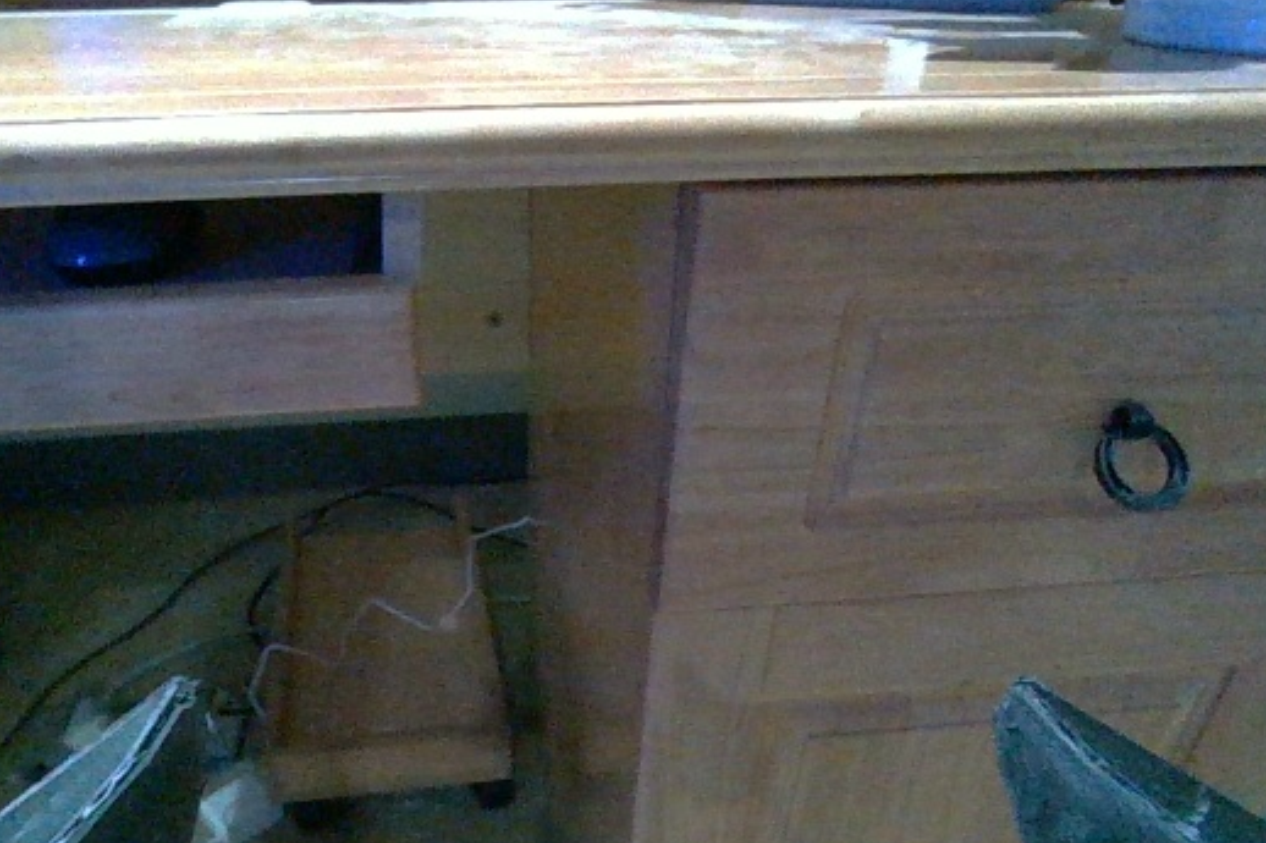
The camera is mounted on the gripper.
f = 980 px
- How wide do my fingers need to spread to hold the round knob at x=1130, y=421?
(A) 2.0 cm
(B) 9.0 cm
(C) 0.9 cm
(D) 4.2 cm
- D
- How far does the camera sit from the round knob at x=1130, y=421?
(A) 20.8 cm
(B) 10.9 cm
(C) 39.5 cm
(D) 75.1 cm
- C
